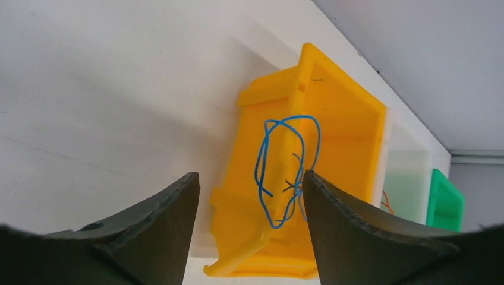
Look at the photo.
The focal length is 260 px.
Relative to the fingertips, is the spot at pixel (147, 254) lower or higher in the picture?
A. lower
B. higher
A.
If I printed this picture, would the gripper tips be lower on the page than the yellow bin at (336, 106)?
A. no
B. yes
B.
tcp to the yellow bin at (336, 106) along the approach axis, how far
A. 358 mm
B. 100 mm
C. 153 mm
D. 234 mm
B.
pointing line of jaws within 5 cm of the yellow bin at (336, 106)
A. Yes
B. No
B.
